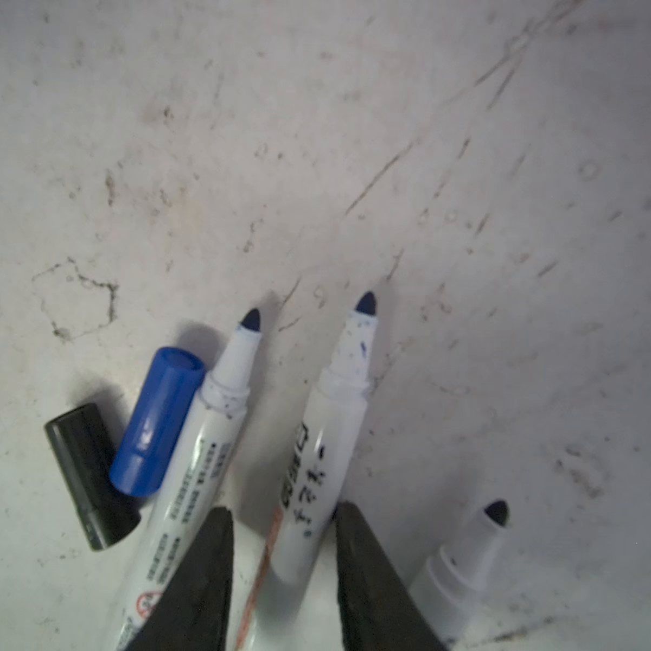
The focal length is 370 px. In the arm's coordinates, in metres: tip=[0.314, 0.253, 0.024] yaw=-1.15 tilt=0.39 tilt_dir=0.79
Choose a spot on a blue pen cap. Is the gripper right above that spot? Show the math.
Blue pen cap: pixel (175, 371)
Where the gripper would land: (281, 526)
Error right in the picture ≈ -0.025 m
Error up in the picture ≈ 0.039 m
Picture right, in the arm's axes = (cos(yaw), sin(yaw)) = (cos(-1.15), sin(-1.15)) = (0.408, -0.913)
Picture up, in the arm's axes = (-sin(yaw), cos(yaw)) = (0.913, 0.408)
Move = error right * picture right + error up * picture up = -0.025 * (0.408, -0.913) + 0.039 * (0.913, 0.408) = (0.025, 0.039) m
New position = tip + move = (0.314, 0.253) + (0.025, 0.039) = (0.339, 0.292) m
Distance to move = sqrt(0.025^2 + 0.039^2) = 0.046 m
Lined up (within 0.02 m)? 0.046 >= 0.02, so no
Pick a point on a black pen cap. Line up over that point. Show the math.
Black pen cap: pixel (81, 444)
Where the gripper would land: (281, 526)
Error right in the picture ≈ -0.053 m
Error up in the picture ≈ 0.019 m
Picture right, in the arm's axes = (cos(yaw), sin(yaw)) = (cos(-1.15), sin(-1.15)) = (0.408, -0.913)
Picture up, in the arm's axes = (-sin(yaw), cos(yaw)) = (0.913, 0.408)
Move = error right * picture right + error up * picture up = -0.053 * (0.408, -0.913) + 0.019 * (0.913, 0.408) = (-0.004, 0.056) m
New position = tip + move = (0.314, 0.253) + (-0.004, 0.056) = (0.310, 0.309) m
Distance to move = sqrt((-0.004)^2 + 0.056^2) = 0.056 m
Lined up before moving (within 0.02 m)? 0.056 >= 0.02, so no
